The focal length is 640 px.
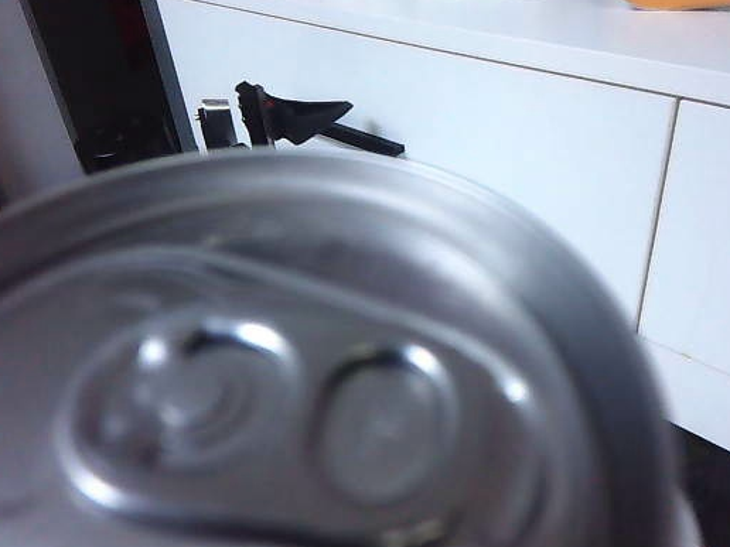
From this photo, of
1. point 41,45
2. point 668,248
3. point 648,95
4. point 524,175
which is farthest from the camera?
point 41,45

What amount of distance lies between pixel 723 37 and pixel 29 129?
2.395m

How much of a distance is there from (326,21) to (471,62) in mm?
162

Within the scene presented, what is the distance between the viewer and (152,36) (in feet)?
4.814

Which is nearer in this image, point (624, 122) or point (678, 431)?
point (624, 122)

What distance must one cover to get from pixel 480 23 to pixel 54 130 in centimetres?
227.8

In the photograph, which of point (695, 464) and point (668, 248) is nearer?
point (668, 248)

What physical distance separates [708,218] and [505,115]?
0.159 m

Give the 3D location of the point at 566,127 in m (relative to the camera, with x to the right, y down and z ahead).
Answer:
(0.142, -0.102, 0.443)

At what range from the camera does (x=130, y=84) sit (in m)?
2.017

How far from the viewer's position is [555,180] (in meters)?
0.472

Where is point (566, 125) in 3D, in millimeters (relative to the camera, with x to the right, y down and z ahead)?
(141, -104, 442)

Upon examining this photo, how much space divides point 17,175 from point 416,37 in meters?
2.243

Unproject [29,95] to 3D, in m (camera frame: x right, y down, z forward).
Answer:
(-1.153, -0.614, 2.259)

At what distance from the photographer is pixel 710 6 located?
17.41 inches

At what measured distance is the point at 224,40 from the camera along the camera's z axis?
2.286 feet

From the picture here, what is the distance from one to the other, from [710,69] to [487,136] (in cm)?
17.3

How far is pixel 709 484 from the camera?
0.513m

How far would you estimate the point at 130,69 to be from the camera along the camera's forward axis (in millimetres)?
1999

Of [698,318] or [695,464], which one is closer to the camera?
[698,318]

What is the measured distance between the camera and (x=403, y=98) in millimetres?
544

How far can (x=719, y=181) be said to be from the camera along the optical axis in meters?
0.385

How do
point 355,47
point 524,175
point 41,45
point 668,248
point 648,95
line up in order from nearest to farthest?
point 648,95
point 668,248
point 524,175
point 355,47
point 41,45
